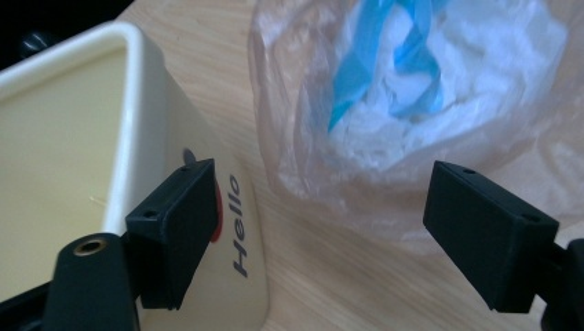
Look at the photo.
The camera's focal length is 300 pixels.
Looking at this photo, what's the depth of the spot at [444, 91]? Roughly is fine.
17 centimetres.
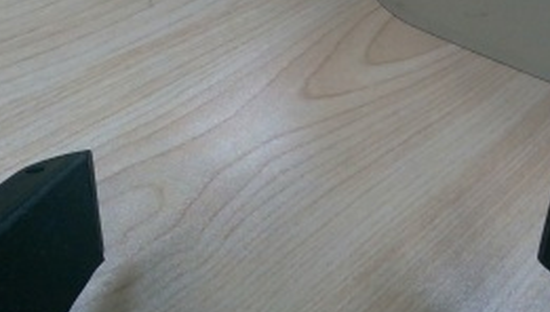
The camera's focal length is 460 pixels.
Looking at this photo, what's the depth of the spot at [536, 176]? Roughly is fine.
14 centimetres.
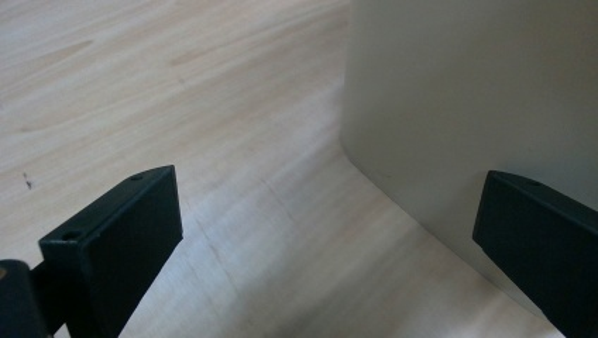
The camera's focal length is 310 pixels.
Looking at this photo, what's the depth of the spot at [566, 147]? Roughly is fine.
7 centimetres.
